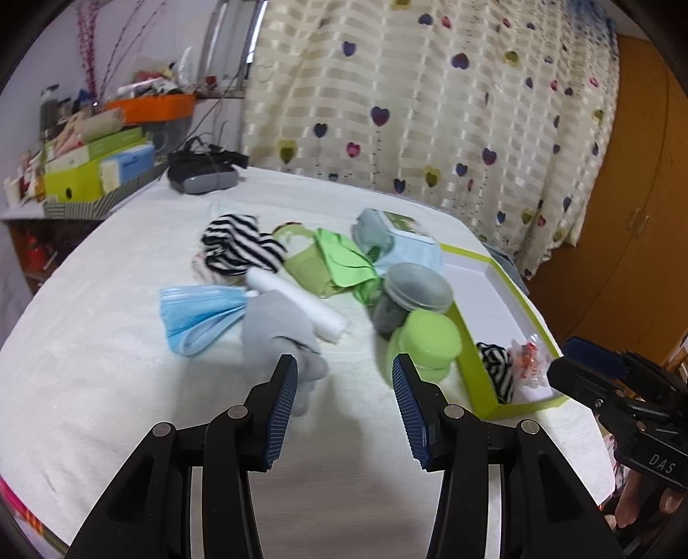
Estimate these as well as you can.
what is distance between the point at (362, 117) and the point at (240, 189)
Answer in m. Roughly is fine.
0.46 metres.
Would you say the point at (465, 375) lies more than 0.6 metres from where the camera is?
Nope.
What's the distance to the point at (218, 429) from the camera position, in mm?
66 millimetres.
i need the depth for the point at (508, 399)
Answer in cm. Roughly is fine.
20 centimetres.
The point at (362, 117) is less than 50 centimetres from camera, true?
Nope.
